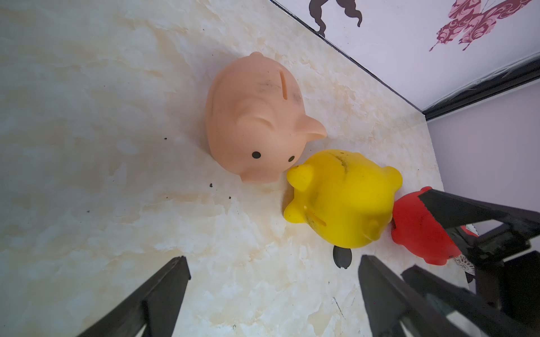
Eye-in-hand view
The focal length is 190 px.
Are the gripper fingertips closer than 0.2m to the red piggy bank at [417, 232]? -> No.
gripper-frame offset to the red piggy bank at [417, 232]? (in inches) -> Right: 10in / down: 6in / forward: 7in.
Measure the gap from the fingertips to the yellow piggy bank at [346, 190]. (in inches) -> 5in.
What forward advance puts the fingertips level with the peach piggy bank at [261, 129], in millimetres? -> 80mm.
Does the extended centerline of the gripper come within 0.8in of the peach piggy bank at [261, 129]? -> No.
